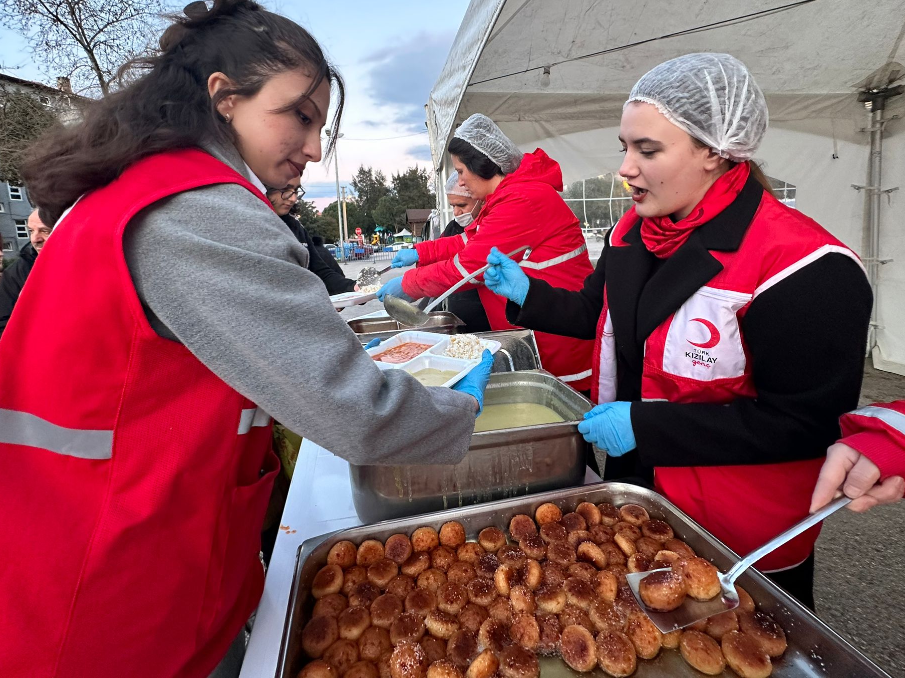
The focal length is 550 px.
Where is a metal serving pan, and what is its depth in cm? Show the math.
Location: (485, 457)
Endpoints: (357, 513), (590, 406)
Apparent size = sqrt((590 - 357)**2 + (513 - 406)**2) = 256 px
Real size ~ 32.3 cm
Depth = focal length * real size / apparent size = 550 * 32.3 / 256 = 69.4 cm
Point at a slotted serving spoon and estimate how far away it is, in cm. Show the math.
Location: (726, 579)
Endpoints: (650, 620), (848, 503)
Apparent size = sqrt((848 - 650)**2 + (620 - 503)**2) = 230 px
Real size ~ 22.8 cm
Depth = focal length * real size / apparent size = 550 * 22.8 / 230 = 54.5 cm
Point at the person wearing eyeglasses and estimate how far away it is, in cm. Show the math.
Location: (305, 238)
Endpoints: (278, 189), (340, 292)
Apparent size = sqrt((340 - 278)**2 + (292 - 189)**2) = 120 px
Real size ~ 39.0 cm
Depth = focal length * real size / apparent size = 550 * 39.0 / 120 = 178.8 cm
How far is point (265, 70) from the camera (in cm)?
52.2
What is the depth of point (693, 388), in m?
0.71
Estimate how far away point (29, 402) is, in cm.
44.9
